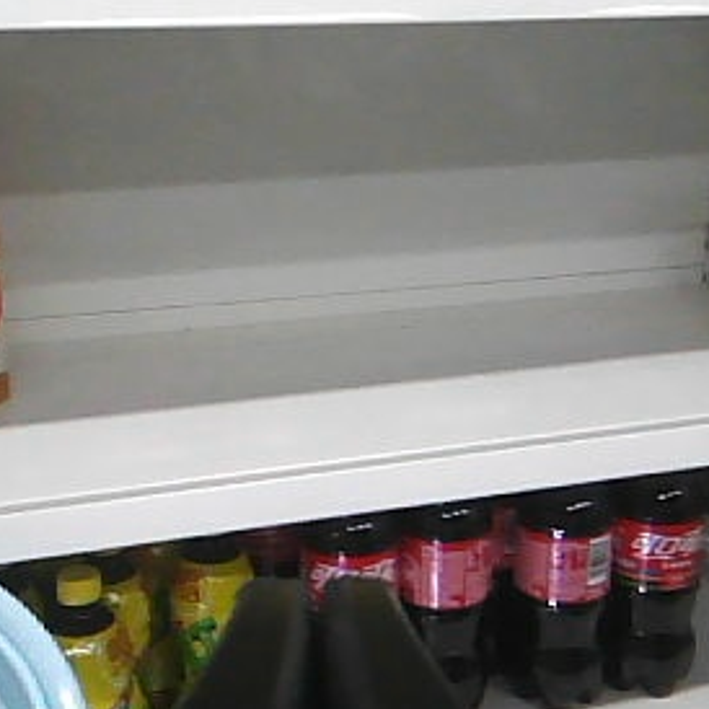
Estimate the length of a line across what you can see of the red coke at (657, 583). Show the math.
Actual size ~ 6.9 cm
Opposite edges: (615, 579), (698, 587)
Apparent size = sqrt((698 - 615)**2 + (587 - 579)**2) = 83 px
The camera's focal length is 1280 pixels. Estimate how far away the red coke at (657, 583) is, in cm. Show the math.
Distance = focal length * actual size / apparent size = 1280 * 6.9 / 83 = 106.4 cm
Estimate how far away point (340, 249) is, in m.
1.12
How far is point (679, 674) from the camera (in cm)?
108.2
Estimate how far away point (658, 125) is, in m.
1.19
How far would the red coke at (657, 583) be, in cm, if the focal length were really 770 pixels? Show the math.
Distance = focal length * actual size / apparent size = 770 * 6.9 / 83 = 64.0 cm
